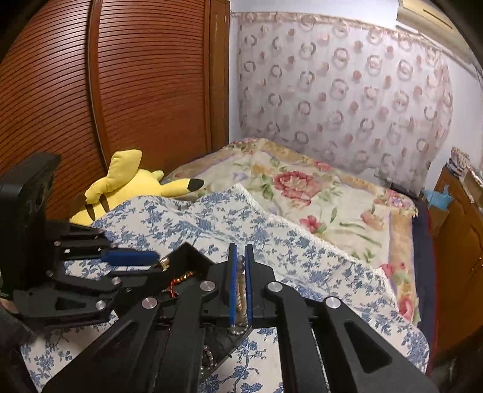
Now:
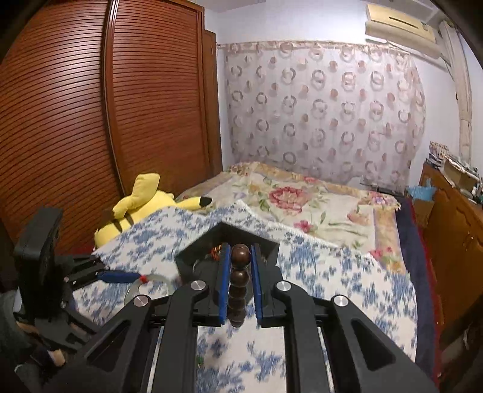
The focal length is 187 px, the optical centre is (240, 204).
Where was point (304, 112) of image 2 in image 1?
[321, 91]
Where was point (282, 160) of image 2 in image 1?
[293, 139]
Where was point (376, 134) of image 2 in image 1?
[398, 126]
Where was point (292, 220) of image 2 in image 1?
[298, 215]
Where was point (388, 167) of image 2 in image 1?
[407, 163]
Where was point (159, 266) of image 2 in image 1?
hidden
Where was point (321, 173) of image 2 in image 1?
[334, 158]
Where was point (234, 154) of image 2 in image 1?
[242, 127]
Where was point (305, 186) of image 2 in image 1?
[317, 173]
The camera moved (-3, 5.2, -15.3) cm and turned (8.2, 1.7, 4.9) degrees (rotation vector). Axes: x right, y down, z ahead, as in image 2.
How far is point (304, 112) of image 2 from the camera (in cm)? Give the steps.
Match in image 1: (321, 91)
Lens distortion: too large to triangulate
Estimated depth ≈ 171.6 cm
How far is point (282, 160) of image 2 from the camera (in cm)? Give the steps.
Match in image 1: (293, 139)
Lens distortion: small
Without the rotation = (293, 139) rotated by (-8.2, -1.7, -4.9) degrees = (281, 164)
Parallax in y = 164 - 160 = 4 px, too small to triangulate
Estimated depth ≈ 209.9 cm
